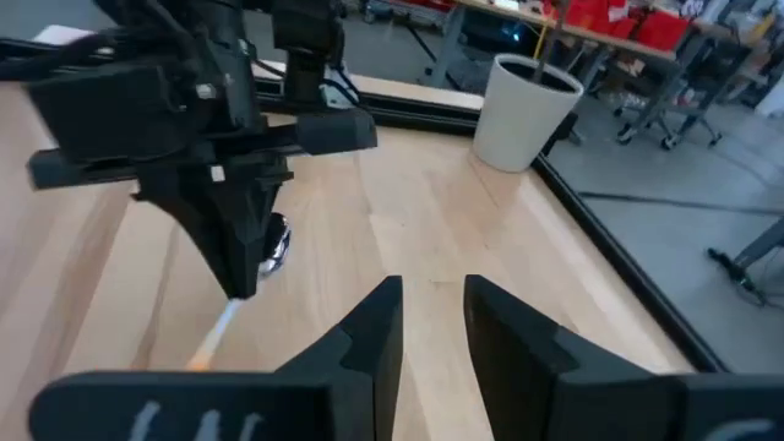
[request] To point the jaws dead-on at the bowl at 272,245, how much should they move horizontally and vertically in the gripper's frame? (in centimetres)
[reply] 9.1 centimetres to the left, then 4.9 centimetres down
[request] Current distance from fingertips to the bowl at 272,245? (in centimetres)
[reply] approx 17.5 centimetres
